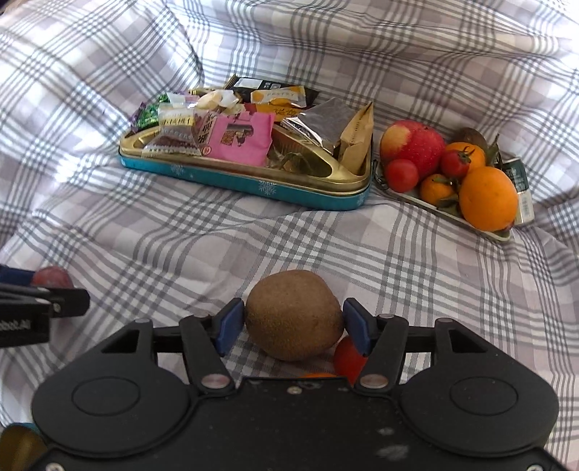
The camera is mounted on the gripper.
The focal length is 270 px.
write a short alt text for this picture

a black gripper works over a plaid cloth, with a tray of wrapped snacks and some fruit behind it.

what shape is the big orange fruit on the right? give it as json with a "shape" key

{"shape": "round"}

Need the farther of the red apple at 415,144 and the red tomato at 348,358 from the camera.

red apple

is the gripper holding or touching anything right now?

yes, it has a round brown fruit between its two black fingers.

